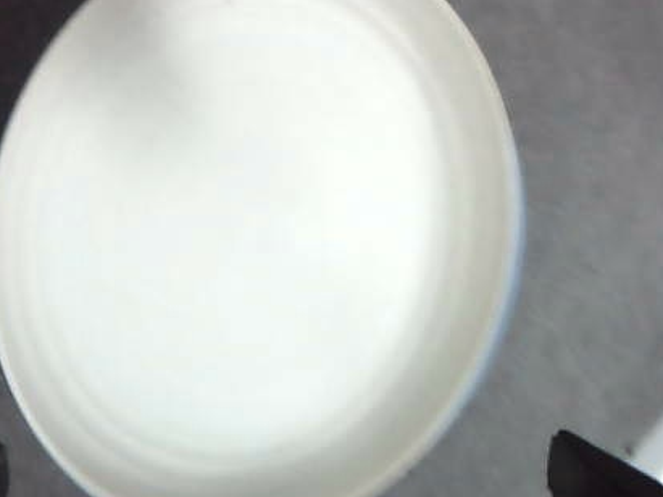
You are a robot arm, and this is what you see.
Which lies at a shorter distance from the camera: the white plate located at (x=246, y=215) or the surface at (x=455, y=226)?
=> The white plate located at (x=246, y=215).
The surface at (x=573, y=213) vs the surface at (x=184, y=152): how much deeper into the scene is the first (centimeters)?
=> 11.0 centimeters.
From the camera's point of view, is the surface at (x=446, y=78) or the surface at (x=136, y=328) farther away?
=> The surface at (x=446, y=78).
